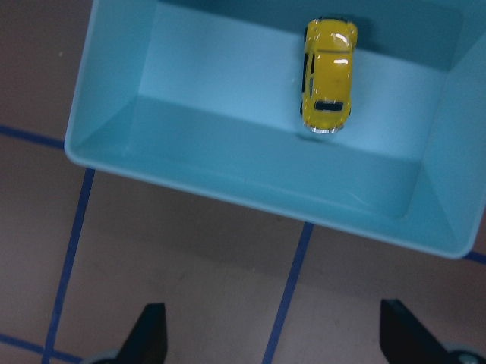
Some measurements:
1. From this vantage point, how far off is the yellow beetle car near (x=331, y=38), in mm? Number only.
323
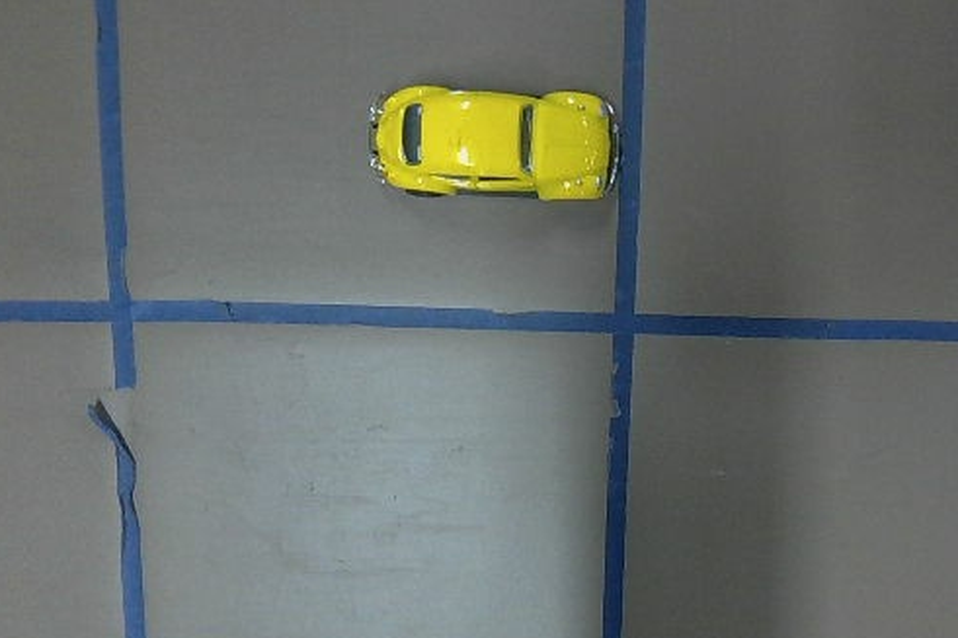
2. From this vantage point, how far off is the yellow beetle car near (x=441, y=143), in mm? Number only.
401
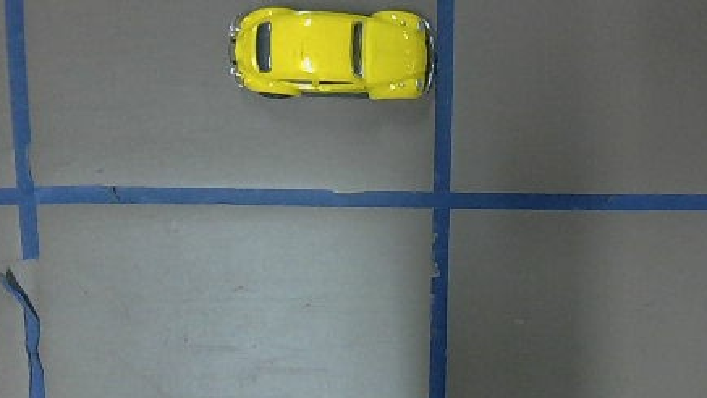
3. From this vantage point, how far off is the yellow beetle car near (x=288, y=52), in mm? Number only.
405
